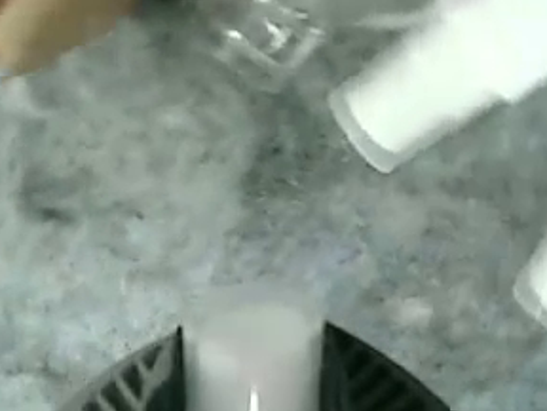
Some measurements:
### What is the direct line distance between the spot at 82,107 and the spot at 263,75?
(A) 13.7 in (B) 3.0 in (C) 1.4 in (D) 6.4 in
C

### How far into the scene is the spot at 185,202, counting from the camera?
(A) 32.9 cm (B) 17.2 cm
B

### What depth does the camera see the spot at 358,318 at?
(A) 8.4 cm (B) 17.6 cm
B

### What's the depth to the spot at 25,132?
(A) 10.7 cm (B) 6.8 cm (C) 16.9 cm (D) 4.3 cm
C

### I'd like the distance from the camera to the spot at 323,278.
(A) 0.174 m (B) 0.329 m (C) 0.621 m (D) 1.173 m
A

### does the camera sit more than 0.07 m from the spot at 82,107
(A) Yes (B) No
A

